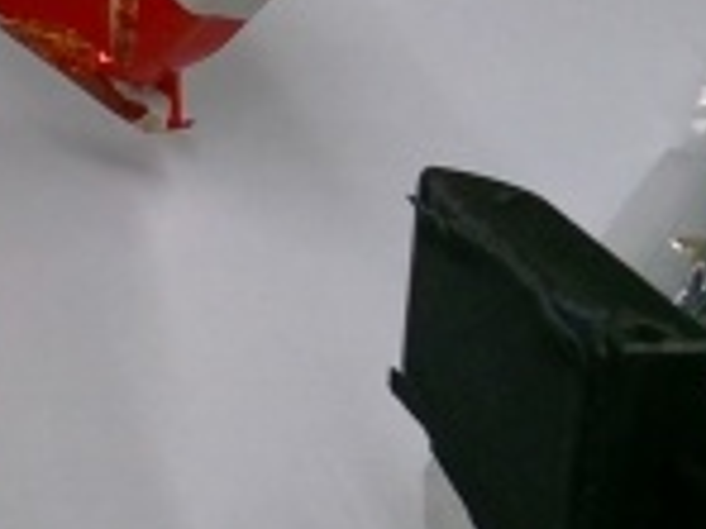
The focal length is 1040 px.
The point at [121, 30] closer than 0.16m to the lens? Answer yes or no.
no

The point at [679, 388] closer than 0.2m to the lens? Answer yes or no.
yes

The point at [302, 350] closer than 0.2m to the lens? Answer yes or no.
no

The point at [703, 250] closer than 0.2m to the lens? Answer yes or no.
no

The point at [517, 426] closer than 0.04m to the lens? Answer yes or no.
no

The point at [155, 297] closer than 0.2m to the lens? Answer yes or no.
no

